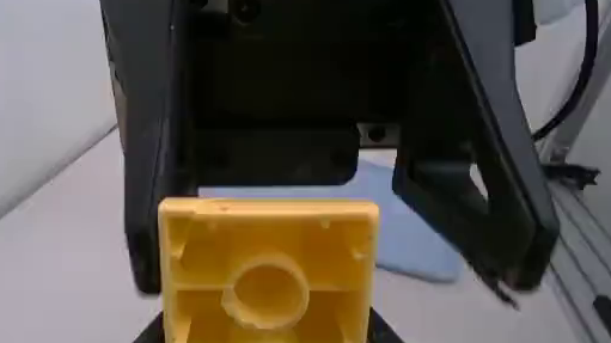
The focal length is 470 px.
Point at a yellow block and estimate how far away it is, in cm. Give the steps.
Pixel: (268, 279)
Opposite edges: (164, 320), (367, 320)
Apparent size = 367 - 164 = 203 px
Physical size ≈ 3.2 cm
Distance from the camera = focal length * physical size / apparent size = 470 * 3.2 / 203 = 7.4 cm
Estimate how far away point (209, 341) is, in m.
0.077
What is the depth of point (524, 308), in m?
0.555
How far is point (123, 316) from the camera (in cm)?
44.7
